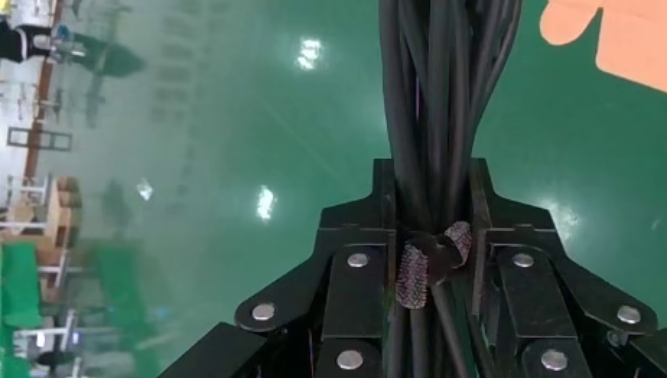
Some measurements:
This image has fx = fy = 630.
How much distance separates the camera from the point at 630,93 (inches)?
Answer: 19.0 in
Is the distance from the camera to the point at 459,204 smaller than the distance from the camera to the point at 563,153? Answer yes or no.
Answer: Yes
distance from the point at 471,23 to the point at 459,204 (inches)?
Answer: 1.7 in
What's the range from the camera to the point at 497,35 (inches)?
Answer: 5.6 in
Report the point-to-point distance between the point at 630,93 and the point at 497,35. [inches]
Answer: 15.6 in
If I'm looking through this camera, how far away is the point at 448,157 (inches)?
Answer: 5.8 in
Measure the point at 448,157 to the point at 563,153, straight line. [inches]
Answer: 16.8 in
